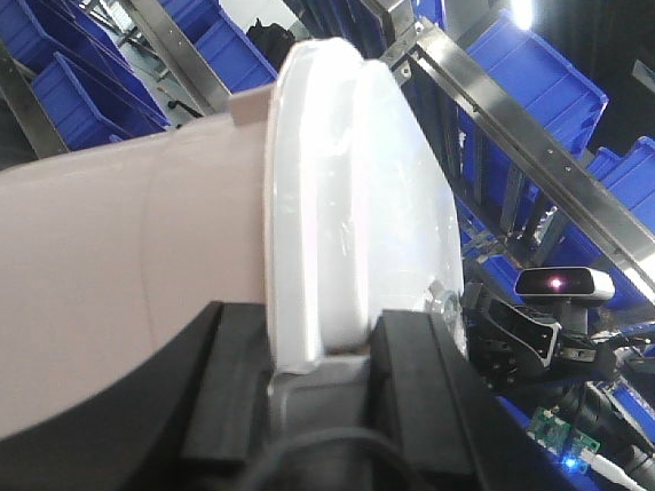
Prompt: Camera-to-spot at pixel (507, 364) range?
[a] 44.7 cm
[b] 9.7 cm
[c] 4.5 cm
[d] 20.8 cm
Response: a

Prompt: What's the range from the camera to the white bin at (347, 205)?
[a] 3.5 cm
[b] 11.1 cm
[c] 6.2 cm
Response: b

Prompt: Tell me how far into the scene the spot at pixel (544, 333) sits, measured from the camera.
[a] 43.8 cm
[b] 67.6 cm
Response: a

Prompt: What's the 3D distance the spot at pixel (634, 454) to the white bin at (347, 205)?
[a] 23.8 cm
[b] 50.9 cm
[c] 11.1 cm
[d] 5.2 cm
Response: b

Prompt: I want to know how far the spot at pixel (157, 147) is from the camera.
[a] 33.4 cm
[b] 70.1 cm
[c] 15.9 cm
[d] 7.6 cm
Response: c

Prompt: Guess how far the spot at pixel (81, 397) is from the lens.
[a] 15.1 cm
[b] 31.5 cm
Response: a

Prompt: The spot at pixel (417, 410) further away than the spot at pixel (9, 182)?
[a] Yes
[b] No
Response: b

